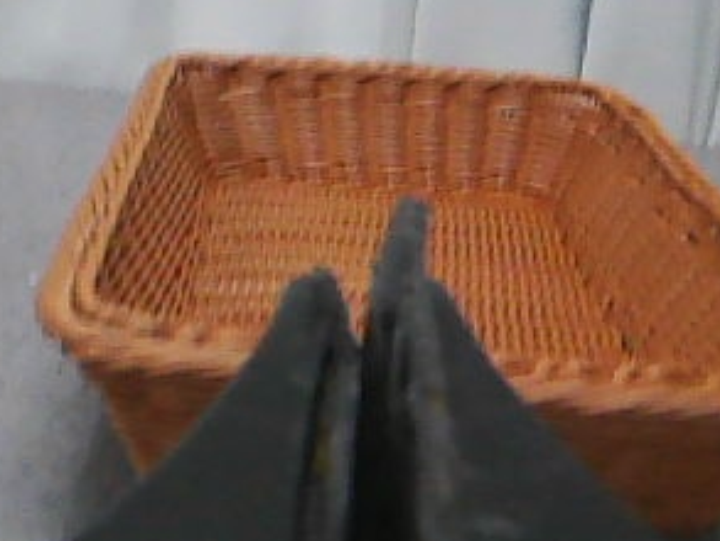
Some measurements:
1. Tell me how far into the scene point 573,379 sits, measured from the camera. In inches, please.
That's 12.7 inches.
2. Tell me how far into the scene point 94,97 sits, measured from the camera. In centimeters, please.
The camera is 78.4 centimeters from point 94,97.
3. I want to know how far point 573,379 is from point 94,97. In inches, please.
Around 21.0 inches, point to point.
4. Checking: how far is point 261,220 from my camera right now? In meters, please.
The camera is 0.568 meters from point 261,220.
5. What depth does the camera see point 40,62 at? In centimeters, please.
About 79.2 centimeters from the camera.
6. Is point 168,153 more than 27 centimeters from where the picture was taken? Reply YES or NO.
YES
